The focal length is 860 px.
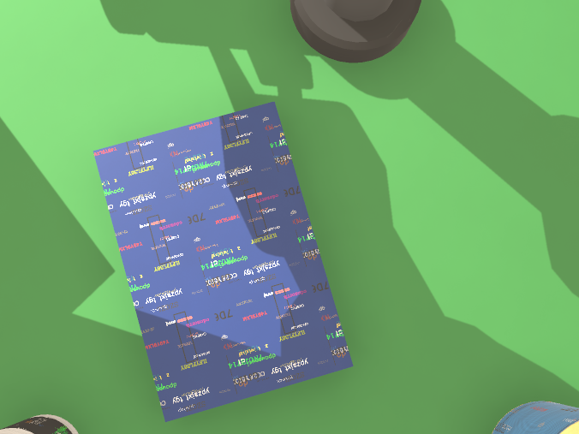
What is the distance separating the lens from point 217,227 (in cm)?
55.4

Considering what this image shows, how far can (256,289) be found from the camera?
1.803ft

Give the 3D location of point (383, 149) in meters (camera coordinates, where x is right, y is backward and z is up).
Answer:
(0.064, -0.589, 0.046)

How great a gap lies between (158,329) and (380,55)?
23.7cm

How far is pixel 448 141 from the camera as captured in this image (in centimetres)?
59.2

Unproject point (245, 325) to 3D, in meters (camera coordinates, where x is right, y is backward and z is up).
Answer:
(-0.028, -0.546, -0.069)

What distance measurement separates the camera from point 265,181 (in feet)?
1.834

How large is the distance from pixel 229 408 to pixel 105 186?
165 millimetres

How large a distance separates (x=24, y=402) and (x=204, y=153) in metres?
0.199

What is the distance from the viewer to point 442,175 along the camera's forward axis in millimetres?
589

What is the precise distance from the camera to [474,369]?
22.52 inches

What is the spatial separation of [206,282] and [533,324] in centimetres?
21.9

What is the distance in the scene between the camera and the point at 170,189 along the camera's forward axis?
0.556 meters

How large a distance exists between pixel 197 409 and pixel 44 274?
0.136m

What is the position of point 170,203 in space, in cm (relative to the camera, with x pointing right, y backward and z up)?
(-7.6, -55.4, 0.9)

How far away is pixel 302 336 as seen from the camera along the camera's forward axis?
1.795 ft

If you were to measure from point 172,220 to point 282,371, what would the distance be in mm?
119

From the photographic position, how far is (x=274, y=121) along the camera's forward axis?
0.565 m
